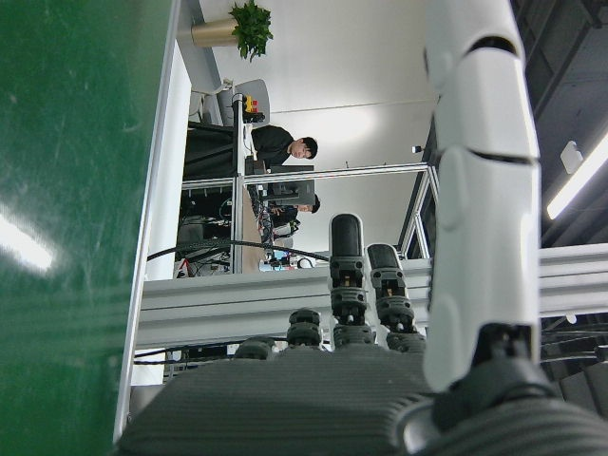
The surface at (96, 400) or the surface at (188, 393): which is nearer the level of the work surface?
the surface at (96, 400)
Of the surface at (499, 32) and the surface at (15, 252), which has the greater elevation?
the surface at (499, 32)
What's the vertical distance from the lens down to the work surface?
0.108 metres
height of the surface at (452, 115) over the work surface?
0.142 metres
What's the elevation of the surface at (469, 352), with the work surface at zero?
0.136 metres
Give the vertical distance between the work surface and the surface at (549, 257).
0.343 metres
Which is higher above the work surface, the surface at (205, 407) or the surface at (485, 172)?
the surface at (485, 172)
